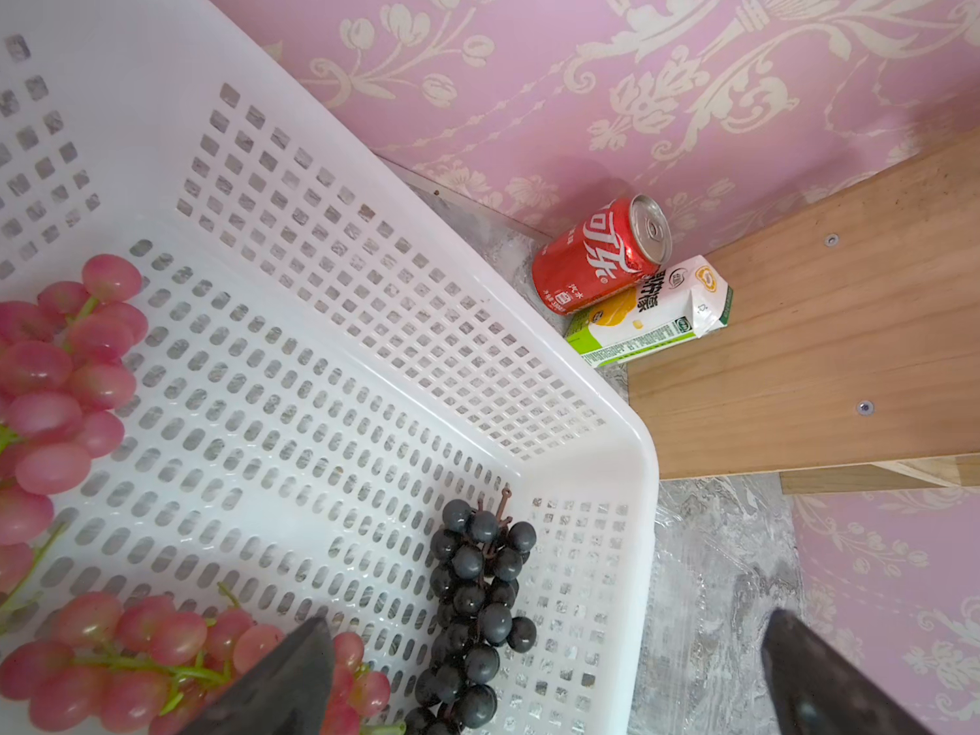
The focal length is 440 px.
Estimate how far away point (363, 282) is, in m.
0.238
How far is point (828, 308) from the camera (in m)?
0.343
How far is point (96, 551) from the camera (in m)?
0.184
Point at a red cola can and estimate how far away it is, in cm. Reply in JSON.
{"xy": [599, 257], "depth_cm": 34.7}
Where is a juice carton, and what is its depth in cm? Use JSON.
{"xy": [655, 314], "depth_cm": 35.5}
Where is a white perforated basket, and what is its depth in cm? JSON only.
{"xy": [308, 305], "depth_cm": 25.4}
